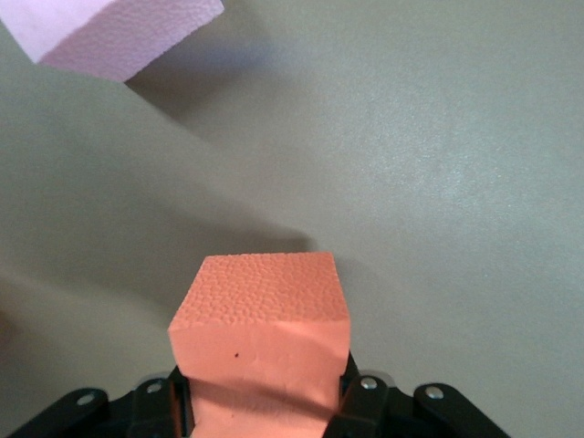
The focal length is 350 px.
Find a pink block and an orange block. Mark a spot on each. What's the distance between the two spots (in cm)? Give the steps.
Pink block: pixel (102, 38), depth ≈ 11.9 cm
Orange block: pixel (260, 328), depth ≈ 11.2 cm
Difference across the image ≈ 11.1 cm
Depth difference = 11.9 - 11.2 = 0.7 cm
Total distance = sqrt(difference across the image^2 + depth difference^2) = sqrt(11.1^2 + 0.7^2) = 11.1 cm
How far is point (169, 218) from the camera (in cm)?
18.3
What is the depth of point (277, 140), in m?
0.172
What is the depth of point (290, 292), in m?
0.130
